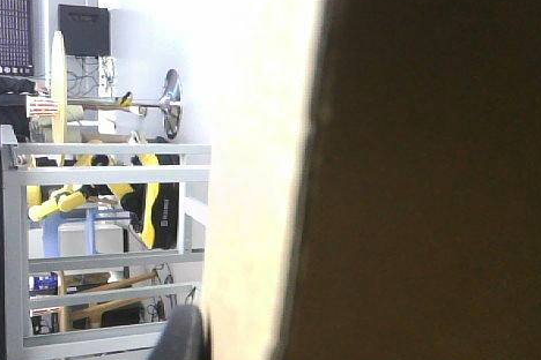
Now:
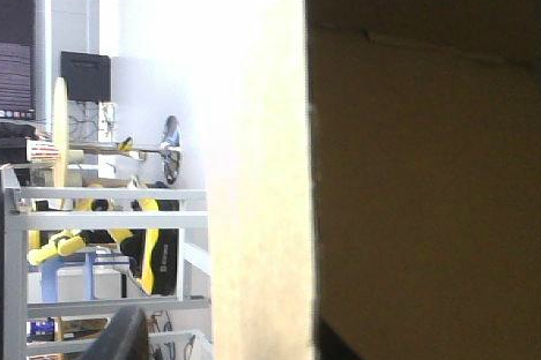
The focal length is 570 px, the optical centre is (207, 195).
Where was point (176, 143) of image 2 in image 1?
[176, 97]
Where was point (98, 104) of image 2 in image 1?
[98, 59]
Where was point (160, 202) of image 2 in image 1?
[160, 156]
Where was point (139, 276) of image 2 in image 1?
[140, 230]
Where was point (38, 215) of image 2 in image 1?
[38, 171]
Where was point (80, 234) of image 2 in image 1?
[80, 190]
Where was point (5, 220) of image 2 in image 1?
[3, 176]
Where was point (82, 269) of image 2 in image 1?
[84, 225]
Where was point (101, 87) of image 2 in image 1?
[100, 41]
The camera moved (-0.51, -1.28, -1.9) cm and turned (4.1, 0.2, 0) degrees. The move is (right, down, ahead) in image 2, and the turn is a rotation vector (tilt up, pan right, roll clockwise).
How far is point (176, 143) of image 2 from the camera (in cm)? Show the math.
In image 1: (176, 97)
Lens distortion: small
With the camera's turn undone = (176, 97) rotated by (-4.1, -0.2, 0) degrees = (174, 139)
Shift in y = 139 - 143 = -4 px, too small to triangulate
Depth by eye: about 379.1 cm
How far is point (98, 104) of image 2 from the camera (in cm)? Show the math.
In image 1: (98, 59)
Lens distortion: small
With the camera's turn undone = (98, 59) rotated by (-4.1, -0.2, 0) degrees = (98, 101)
Shift in y = 101 - 104 = -3 px, too small to triangulate
Depth by eye: about 589.5 cm
